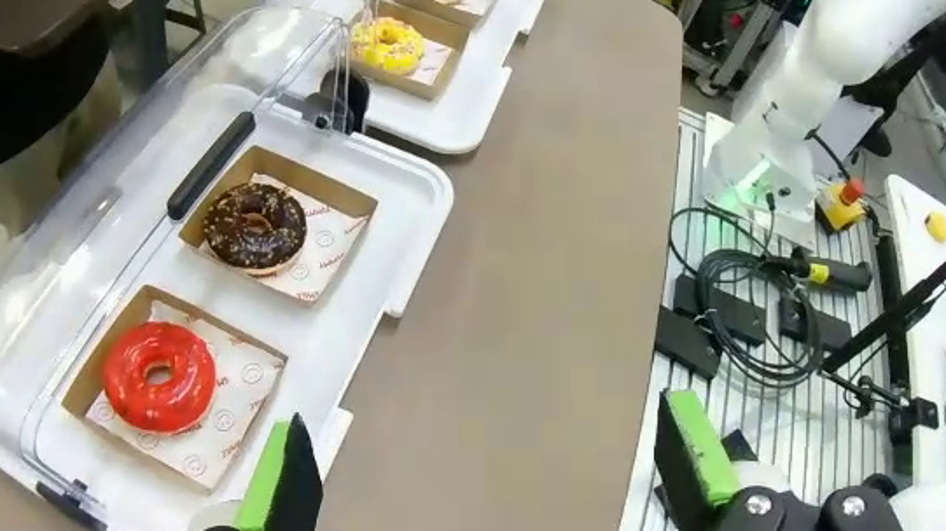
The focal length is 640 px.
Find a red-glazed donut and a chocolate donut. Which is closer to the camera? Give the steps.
Red-glazed donut: pixel (172, 406), depth ≈ 44.3 cm
Chocolate donut: pixel (252, 224), depth ≈ 55.9 cm
Comparison: 44.3 < 55.9
Closer to the camera: red-glazed donut
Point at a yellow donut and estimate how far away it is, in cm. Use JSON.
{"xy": [385, 41], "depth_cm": 76.0}
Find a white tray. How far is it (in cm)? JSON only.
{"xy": [144, 503], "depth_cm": 41.3}
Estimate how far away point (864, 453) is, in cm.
73.5
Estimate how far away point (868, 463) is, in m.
0.726
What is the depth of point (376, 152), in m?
0.648
